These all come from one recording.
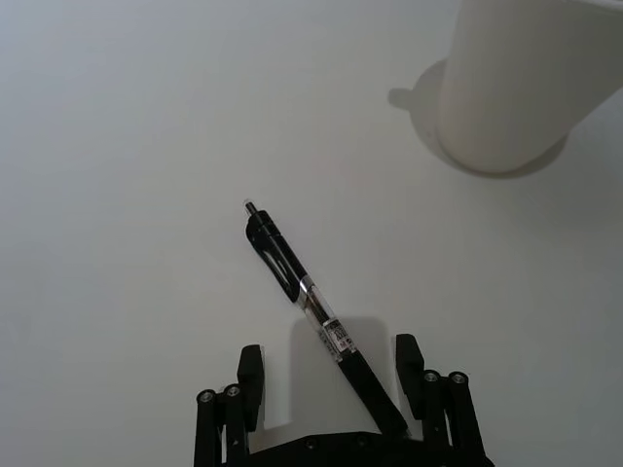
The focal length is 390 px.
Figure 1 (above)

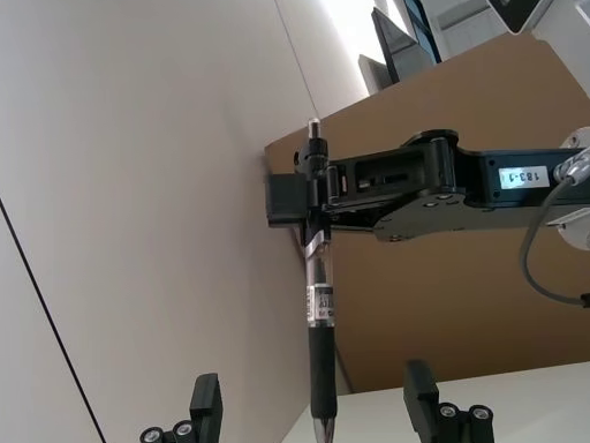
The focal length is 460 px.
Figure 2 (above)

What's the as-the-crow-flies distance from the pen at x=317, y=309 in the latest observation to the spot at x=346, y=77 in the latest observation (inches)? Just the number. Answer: 57.0
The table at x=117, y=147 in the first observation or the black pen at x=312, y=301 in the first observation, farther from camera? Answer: table
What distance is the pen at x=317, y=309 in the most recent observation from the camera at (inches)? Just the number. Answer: 7.6
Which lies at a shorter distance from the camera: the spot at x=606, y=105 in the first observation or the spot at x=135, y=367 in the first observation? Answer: spot at x=135, y=367 in the first observation
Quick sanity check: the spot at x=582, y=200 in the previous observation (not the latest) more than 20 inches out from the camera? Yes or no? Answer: no
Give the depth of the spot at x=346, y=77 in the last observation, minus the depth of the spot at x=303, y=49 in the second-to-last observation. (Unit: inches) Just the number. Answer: 50.8
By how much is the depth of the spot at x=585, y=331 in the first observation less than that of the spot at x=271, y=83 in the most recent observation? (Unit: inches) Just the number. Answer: 36.4
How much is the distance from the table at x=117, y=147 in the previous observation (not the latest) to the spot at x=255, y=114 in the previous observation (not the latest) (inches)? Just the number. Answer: 3.3
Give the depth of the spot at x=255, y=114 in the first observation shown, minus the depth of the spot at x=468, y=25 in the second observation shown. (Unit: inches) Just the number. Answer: -120.0
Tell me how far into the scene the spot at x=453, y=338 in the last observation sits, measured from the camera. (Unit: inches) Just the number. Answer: 32.4
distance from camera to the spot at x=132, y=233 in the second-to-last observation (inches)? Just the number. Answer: 7.9
